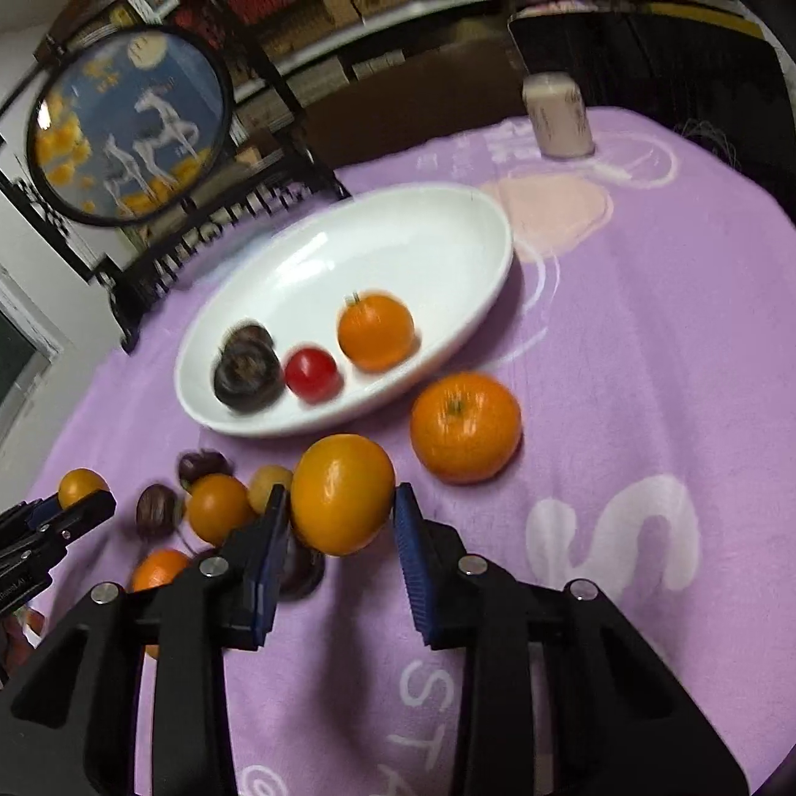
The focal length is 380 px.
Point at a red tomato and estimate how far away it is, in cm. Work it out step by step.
Pixel: (313, 377)
Edge pixels: (287, 385), (336, 365)
Span in the image = sqrt((336 - 287)**2 + (385 - 365)**2) = 53 px
Physical span ~ 2.8 cm
Distance from the camera = focal length * physical span / span in the image = 380 * 2.8 / 53 = 20.1 cm
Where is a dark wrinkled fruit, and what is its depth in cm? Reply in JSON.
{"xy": [249, 382], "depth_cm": 21.6}
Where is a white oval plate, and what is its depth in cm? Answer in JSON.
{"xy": [436, 247], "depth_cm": 25.8}
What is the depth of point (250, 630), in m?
0.063
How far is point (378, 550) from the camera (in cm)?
14.8
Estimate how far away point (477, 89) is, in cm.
71.2
